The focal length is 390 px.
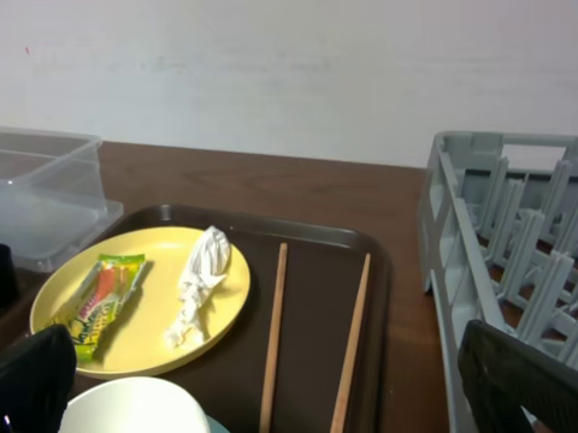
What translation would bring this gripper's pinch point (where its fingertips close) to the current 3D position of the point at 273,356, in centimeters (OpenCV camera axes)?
(-0.4, 6.9, 19.4)

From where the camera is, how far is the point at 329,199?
513mm

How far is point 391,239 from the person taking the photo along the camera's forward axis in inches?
16.99

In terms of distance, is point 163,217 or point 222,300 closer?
point 222,300

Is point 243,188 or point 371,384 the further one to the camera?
point 243,188

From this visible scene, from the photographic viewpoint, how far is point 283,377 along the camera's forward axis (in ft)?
0.91

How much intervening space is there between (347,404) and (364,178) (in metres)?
0.36

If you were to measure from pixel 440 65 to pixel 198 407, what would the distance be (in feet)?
1.64

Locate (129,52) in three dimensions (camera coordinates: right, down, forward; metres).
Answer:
(-0.260, -0.268, 0.614)

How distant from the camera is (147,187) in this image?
1.782 feet

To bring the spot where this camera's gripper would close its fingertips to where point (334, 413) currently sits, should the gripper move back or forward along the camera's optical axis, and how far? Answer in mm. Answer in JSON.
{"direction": "forward", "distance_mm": 157}

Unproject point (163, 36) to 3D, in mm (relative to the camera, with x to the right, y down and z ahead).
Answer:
(-195, -279, 587)

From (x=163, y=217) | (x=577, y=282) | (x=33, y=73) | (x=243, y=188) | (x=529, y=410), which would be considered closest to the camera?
(x=529, y=410)

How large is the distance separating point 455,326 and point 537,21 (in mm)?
408

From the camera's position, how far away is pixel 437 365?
0.29 m

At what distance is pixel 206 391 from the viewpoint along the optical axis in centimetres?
26.6

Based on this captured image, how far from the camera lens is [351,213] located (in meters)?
0.48

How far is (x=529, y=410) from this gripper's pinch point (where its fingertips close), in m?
0.06

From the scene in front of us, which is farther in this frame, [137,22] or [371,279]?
[137,22]

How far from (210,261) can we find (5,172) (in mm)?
363

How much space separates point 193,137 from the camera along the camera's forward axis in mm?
657

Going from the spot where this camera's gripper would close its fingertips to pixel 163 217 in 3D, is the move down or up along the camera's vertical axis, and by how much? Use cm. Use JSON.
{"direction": "up", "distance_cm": 3.4}

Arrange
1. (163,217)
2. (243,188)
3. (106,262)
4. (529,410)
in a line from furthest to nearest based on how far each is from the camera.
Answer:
(243,188) > (163,217) > (106,262) > (529,410)

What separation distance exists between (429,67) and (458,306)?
368 millimetres

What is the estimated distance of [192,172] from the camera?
0.58 metres

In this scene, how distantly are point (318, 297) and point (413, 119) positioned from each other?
0.33m

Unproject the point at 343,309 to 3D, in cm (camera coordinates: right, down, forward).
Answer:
(4.6, 7.9, 33.6)
